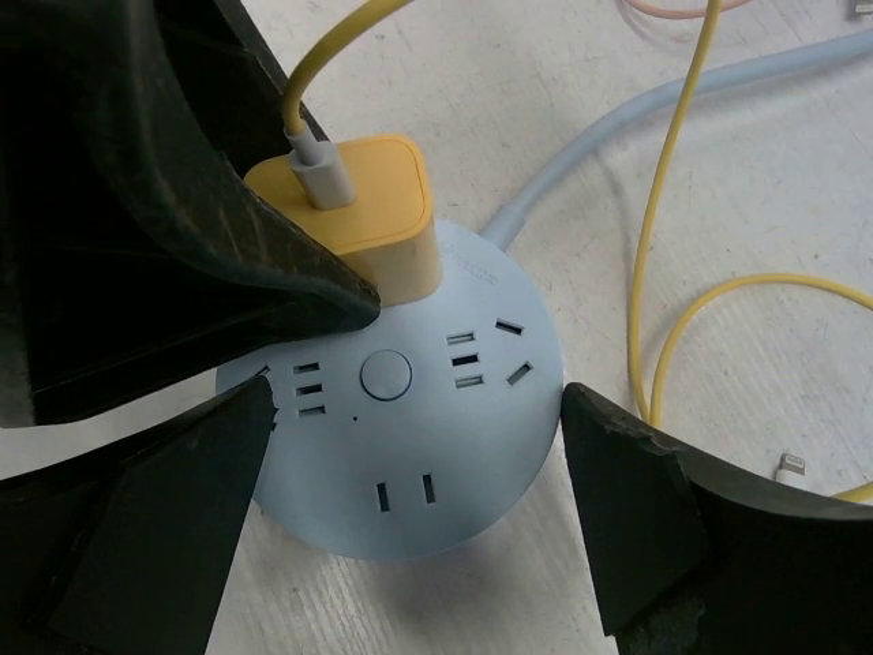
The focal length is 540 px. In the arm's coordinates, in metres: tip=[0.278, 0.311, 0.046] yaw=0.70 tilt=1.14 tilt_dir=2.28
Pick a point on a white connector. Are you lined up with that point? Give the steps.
White connector: pixel (317, 163)
Spot straight below the gripper: (414, 395)
Error right in the picture ~ -0.017 m
Error up in the picture ~ 0.037 m
Picture right, in the arm's axes = (cos(yaw), sin(yaw)) = (cos(0.70), sin(0.70)) = (0.765, 0.644)
Picture up, in the arm's axes = (-sin(yaw), cos(yaw)) = (-0.644, 0.765)
Move = error right * picture right + error up * picture up = -0.017 * (0.765, 0.644) + 0.037 * (-0.644, 0.765) = (-0.037, 0.017) m
Target = tip + move = (0.278, 0.311) + (-0.037, 0.017) = (0.241, 0.328) m
Distance to move = sqrt((-0.037)**2 + 0.017**2) = 0.041 m
Lined up (within 0.02 m)? 0.041 >= 0.02, so no
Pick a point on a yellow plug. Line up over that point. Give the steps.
Yellow plug: pixel (383, 235)
Spot straight below the gripper: (414, 395)
Error right in the picture ~ -0.005 m
Error up in the picture ~ 0.028 m
Picture right, in the arm's axes = (cos(yaw), sin(yaw)) = (cos(0.70), sin(0.70)) = (0.765, 0.644)
Picture up, in the arm's axes = (-sin(yaw), cos(yaw)) = (-0.644, 0.765)
Move = error right * picture right + error up * picture up = -0.005 * (0.765, 0.644) + 0.028 * (-0.644, 0.765) = (-0.022, 0.018) m
Target = tip + move = (0.278, 0.311) + (-0.022, 0.018) = (0.256, 0.329) m
Distance to move = sqrt((-0.022)**2 + 0.018**2) = 0.028 m
Lined up before the move (within 0.02 m)? 0.028 >= 0.02, so no
